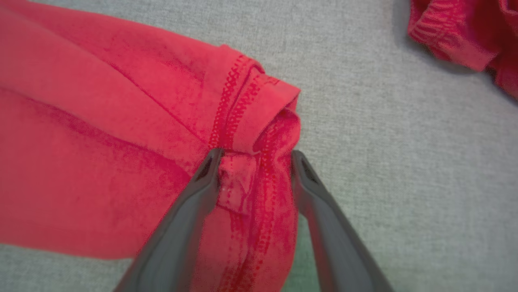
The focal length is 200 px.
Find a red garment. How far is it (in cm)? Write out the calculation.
Position in the image: (126, 96)
Endpoints: (116, 257), (169, 32)
Size in pixels = sqrt((169 - 116)^2 + (257 - 32)^2) = 231 px
Physical size: about 11.4 cm
Distance = focal length * physical size / size in pixels = 200 * 11.4 / 231 = 9.9 cm
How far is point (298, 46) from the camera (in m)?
0.12
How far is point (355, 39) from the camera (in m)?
0.12
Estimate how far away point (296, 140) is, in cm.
10.0
